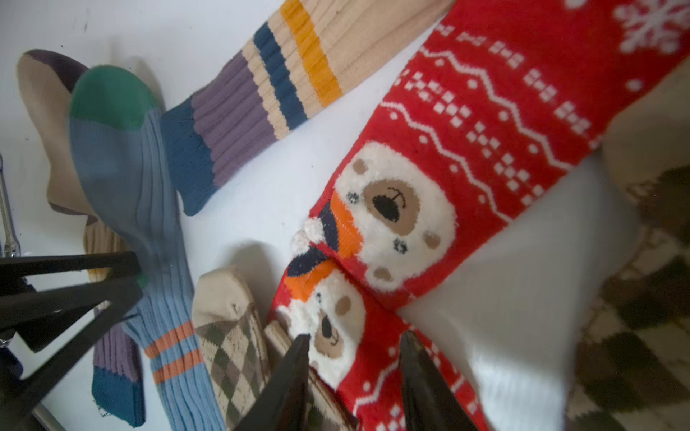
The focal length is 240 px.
Q: Figure out whether pixel 582,195 or pixel 109,20 is nearer the camera.
A: Looks like pixel 582,195.
Q: Figure out whether pixel 302,186 or pixel 331,300 is nearer the camera.
A: Looks like pixel 331,300.
Q: Distance from pixel 431,340 to pixel 302,186? Use inches.
A: That's roughly 4.0 in.
Q: quick q: pixel 431,340 under 5.8 in from the cam? Write 1 for yes and 0 for no.
A: 1
